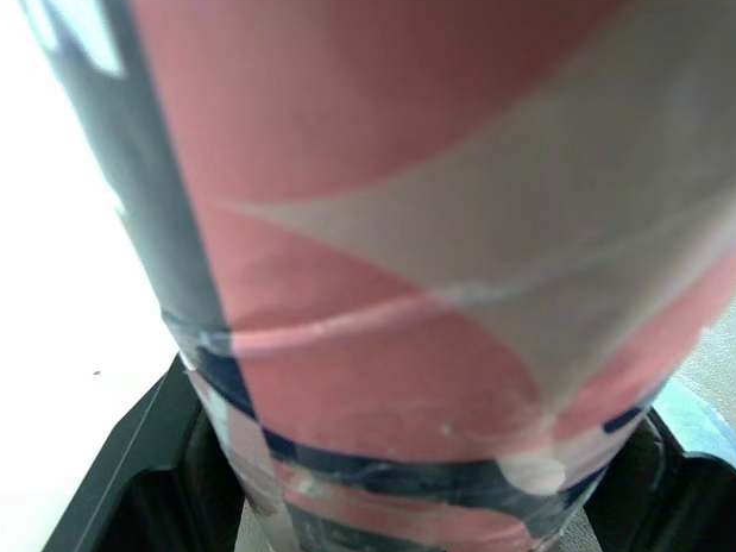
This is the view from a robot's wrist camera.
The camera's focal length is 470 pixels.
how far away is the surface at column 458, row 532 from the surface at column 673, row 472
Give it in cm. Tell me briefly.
Just about 3.0 cm.
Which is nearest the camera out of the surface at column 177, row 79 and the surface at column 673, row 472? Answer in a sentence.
I'd say the surface at column 177, row 79.
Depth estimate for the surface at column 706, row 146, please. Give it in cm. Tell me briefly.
Estimated at 4.3 cm.
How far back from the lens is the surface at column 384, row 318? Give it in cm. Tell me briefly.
4.7 cm from the camera.
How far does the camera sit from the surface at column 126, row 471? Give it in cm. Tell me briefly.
Approximately 5.9 cm.
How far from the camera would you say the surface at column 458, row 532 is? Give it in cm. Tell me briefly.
5.9 cm or so.
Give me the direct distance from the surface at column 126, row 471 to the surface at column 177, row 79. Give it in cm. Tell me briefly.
About 4.9 cm.
